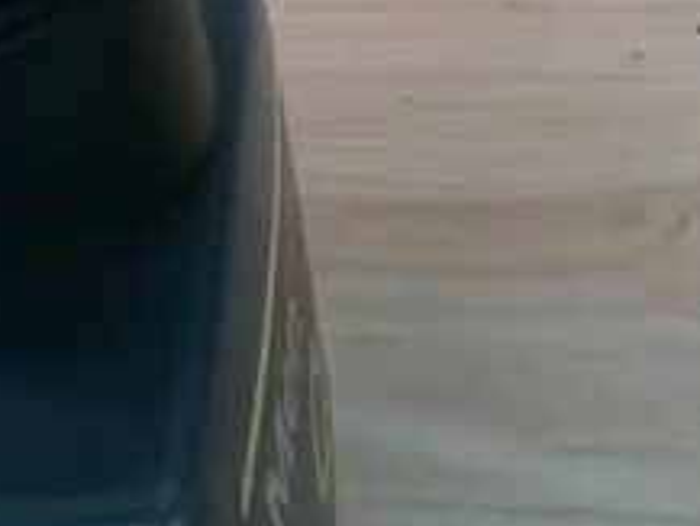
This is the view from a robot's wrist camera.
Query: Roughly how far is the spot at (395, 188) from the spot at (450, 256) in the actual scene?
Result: 2.1 cm
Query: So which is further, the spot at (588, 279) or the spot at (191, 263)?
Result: The spot at (588, 279)
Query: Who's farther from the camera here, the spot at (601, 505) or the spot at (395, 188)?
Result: The spot at (395, 188)
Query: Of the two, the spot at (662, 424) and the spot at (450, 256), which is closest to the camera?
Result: The spot at (662, 424)
